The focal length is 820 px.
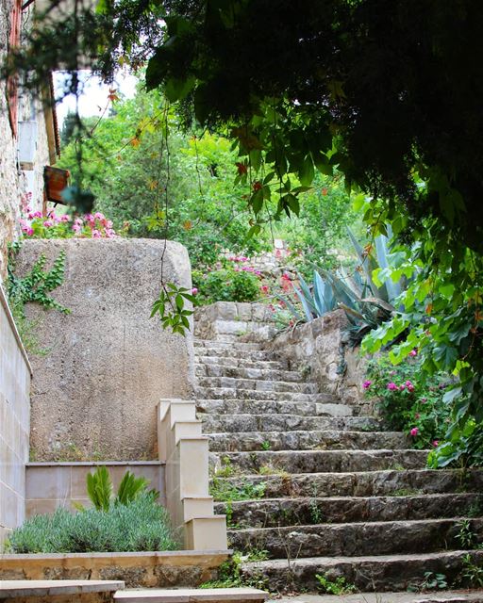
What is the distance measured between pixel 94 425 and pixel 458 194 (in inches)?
177

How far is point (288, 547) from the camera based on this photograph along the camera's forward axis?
5008 millimetres

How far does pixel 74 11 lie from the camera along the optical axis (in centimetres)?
194

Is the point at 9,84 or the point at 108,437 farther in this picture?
the point at 108,437

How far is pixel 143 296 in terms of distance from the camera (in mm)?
6805

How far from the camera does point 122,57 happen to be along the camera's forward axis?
238 centimetres

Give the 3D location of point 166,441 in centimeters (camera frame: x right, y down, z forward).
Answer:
(-55, 102, 595)

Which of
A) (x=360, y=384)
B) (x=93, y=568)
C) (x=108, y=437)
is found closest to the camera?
(x=93, y=568)

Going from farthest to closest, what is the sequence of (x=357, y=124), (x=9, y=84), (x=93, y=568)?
(x=93, y=568) > (x=357, y=124) > (x=9, y=84)

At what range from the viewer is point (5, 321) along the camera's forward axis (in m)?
4.70

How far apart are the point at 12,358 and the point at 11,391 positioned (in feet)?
0.70

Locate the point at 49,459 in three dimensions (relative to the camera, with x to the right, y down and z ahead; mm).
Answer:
(-1478, 1217, 6277)

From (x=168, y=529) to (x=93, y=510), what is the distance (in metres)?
0.52

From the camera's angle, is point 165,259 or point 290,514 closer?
point 290,514

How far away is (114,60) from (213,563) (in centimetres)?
320

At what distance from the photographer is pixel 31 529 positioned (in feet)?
16.1

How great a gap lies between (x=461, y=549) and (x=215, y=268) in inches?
292

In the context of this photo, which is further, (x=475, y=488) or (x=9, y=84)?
(x=475, y=488)

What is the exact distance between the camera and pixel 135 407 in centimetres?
655

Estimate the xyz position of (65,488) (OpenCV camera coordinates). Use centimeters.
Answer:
(-127, 135, 589)

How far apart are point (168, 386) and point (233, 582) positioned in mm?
2375

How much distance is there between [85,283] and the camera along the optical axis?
22.2 feet

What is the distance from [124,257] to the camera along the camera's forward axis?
688cm
